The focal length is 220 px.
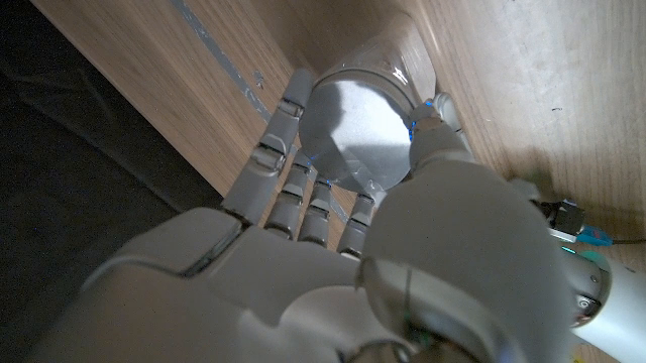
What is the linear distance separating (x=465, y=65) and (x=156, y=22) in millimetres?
289

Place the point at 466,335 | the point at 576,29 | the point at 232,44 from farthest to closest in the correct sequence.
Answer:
1. the point at 232,44
2. the point at 576,29
3. the point at 466,335

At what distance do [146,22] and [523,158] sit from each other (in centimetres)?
38.5

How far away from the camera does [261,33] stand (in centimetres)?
20.3

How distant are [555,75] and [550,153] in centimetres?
6.4

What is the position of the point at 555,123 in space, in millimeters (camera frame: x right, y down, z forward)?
(192, -48, 181)

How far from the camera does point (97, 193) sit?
368 millimetres

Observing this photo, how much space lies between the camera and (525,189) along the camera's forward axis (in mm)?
213

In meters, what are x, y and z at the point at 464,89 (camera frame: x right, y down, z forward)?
(0.121, -0.075, 0.185)

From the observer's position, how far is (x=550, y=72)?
0.164 metres

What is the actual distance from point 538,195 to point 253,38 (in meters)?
0.305

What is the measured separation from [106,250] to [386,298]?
0.469 m

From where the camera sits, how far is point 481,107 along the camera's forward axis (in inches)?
7.45

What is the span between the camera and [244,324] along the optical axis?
51mm

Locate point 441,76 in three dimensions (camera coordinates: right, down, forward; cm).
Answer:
(10.1, -8.4, 18.4)

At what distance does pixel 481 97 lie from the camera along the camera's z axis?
0.185m

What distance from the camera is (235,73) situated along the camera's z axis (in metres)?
0.231

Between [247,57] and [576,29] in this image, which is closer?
[576,29]

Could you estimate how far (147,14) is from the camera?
8.75 inches

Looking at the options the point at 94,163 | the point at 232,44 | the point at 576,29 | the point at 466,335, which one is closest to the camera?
the point at 466,335

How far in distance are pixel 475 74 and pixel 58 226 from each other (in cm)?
54.0

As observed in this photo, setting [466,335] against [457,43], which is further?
[457,43]
